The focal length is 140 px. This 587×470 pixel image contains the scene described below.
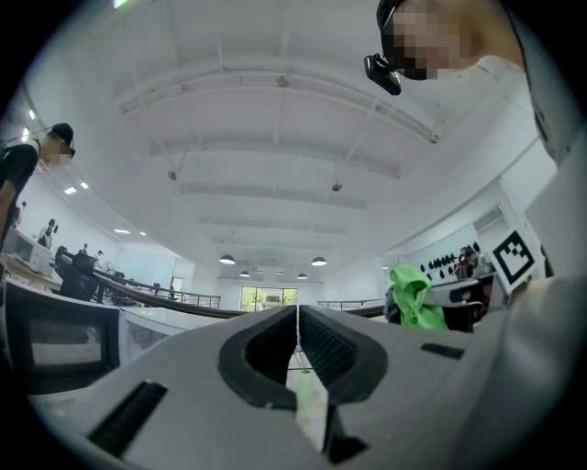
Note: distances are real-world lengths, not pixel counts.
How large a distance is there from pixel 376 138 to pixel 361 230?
2.981 m

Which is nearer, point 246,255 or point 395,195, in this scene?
point 395,195

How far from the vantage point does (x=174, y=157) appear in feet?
6.976

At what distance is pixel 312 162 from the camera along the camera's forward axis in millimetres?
2650

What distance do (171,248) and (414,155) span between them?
6.840 meters

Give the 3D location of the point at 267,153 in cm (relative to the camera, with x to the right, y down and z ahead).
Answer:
(-51.1, -153.2, 234.8)

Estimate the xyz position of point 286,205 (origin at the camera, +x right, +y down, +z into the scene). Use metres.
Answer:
(-0.223, -0.843, 3.809)

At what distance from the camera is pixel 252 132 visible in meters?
2.038

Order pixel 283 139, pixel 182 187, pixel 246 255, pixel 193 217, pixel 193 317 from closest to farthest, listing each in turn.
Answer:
pixel 193 317 < pixel 283 139 < pixel 182 187 < pixel 193 217 < pixel 246 255

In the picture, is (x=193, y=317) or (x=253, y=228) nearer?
(x=193, y=317)

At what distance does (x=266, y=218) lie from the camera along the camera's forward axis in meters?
4.265

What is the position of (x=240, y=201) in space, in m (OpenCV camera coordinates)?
(-1.503, -0.941, 3.650)

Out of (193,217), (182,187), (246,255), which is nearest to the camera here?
(182,187)

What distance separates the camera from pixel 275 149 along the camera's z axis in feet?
7.529

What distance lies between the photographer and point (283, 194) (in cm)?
352.1

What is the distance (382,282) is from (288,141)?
432.8 centimetres

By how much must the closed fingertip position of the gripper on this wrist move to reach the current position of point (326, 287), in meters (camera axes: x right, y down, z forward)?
(1.491, 2.389, 5.950)

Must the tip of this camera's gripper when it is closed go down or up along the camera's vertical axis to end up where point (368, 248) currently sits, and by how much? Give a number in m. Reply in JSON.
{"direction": "down", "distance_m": 0.354}

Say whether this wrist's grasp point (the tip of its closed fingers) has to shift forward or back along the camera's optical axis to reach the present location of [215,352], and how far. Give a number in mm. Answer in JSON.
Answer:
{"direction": "back", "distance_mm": 66}

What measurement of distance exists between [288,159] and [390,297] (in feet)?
9.183

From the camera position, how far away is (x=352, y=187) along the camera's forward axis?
3210 mm

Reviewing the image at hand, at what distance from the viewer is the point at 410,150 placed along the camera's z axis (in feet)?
6.513

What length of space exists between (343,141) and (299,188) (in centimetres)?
152.3

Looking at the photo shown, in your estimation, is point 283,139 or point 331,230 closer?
point 283,139

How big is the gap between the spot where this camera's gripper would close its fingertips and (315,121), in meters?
2.595

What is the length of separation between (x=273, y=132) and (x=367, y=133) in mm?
1629

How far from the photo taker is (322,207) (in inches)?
149.75
